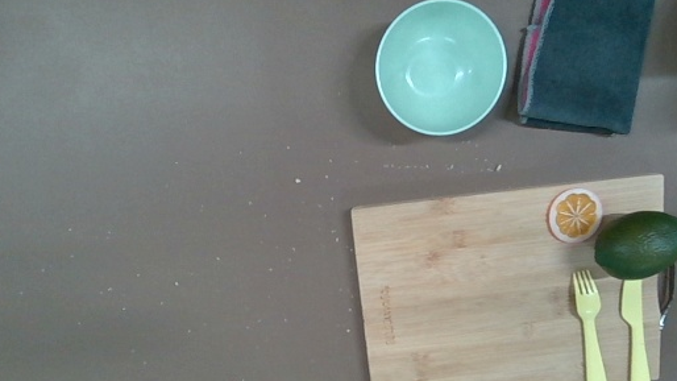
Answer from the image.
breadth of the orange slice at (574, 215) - 5.5cm
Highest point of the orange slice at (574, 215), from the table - 1.8cm
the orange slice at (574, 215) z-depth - 52.9cm
